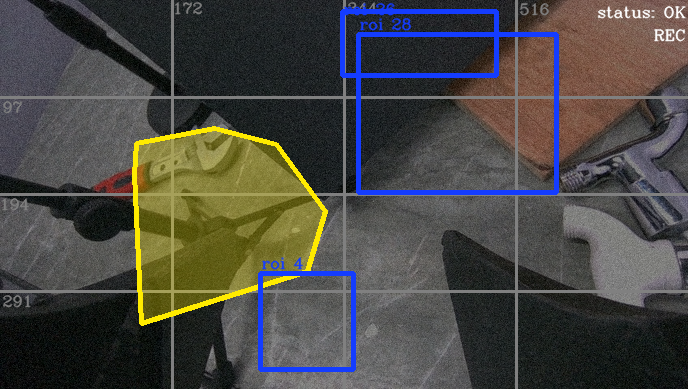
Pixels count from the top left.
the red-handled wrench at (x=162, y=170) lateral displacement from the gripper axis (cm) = left: 20.8
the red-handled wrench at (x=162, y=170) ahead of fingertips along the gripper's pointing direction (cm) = 19.3
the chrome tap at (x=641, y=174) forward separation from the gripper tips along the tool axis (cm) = 5.2
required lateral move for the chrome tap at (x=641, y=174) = right
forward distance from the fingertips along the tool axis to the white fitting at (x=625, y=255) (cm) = 1.2
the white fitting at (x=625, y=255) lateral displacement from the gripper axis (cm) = right: 15.2
